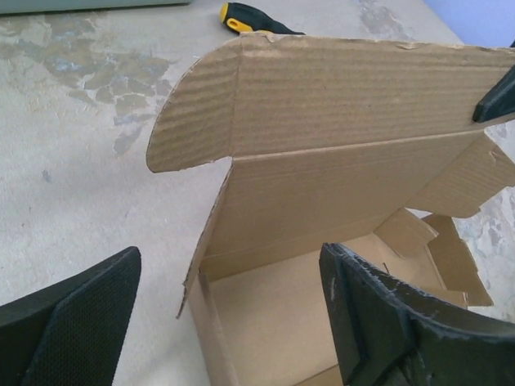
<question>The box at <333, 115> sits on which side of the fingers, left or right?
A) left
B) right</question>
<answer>B</answer>
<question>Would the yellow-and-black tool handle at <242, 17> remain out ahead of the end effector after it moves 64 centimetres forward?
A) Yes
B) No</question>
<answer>B</answer>
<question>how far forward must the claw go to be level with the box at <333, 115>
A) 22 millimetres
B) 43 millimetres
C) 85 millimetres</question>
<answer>B</answer>
